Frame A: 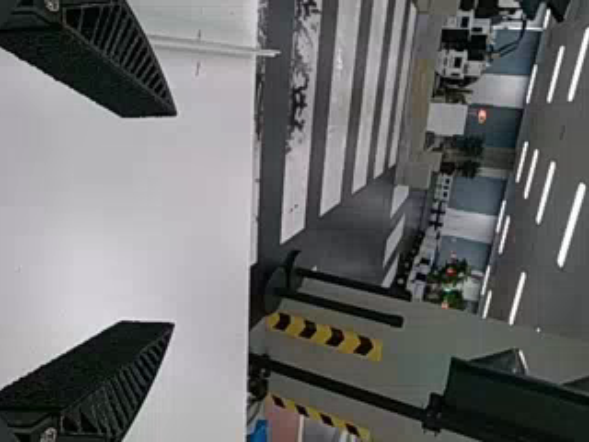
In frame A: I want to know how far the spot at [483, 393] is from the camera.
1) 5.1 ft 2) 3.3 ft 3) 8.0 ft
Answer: 1
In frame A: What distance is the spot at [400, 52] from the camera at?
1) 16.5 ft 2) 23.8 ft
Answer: 1
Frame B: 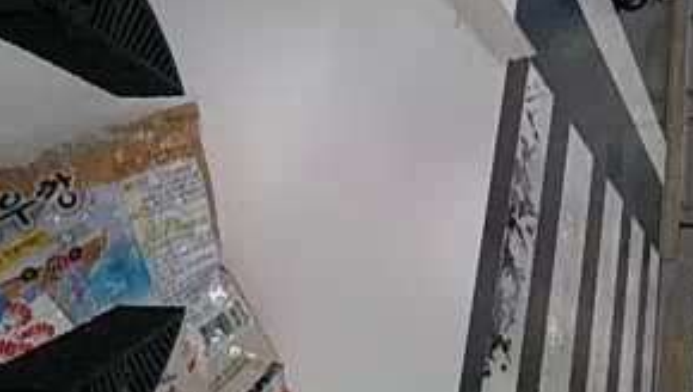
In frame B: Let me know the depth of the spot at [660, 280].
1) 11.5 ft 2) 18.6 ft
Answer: 2
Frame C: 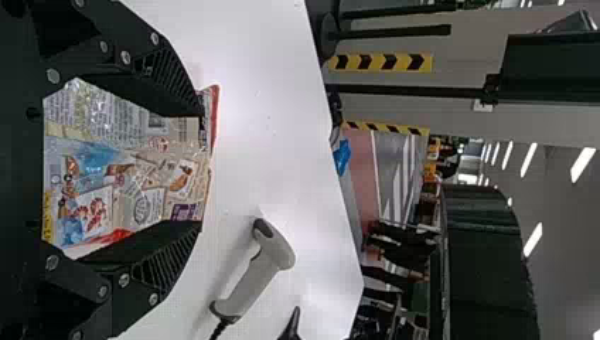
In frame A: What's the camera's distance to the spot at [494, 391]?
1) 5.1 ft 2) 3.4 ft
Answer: 1
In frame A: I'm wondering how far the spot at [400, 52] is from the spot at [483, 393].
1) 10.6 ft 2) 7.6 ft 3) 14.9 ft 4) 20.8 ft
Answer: 3
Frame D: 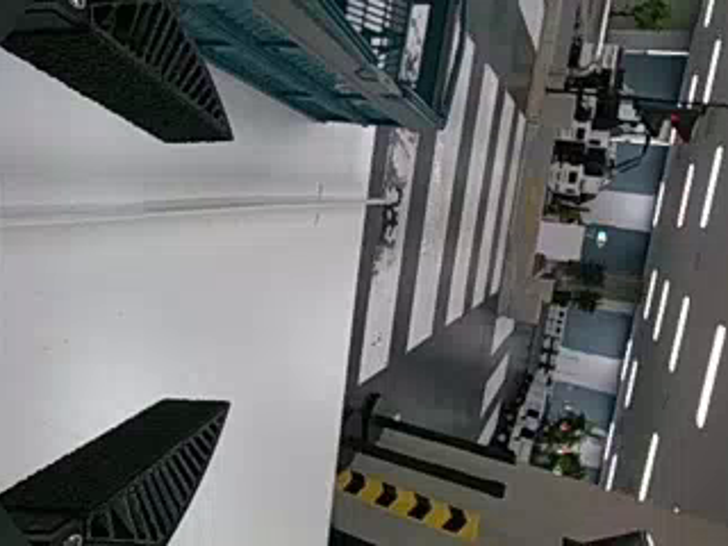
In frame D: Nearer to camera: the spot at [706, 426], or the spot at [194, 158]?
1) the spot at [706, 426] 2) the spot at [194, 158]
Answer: 2
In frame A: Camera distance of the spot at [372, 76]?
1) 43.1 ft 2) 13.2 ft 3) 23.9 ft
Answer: 2
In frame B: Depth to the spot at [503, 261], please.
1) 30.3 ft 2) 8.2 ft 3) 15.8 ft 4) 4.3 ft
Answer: 2
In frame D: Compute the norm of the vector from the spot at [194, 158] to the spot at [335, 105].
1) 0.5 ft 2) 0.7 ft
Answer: 1
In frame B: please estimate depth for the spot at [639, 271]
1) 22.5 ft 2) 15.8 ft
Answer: 2
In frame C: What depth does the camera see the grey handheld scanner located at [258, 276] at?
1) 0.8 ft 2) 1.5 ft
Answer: 2
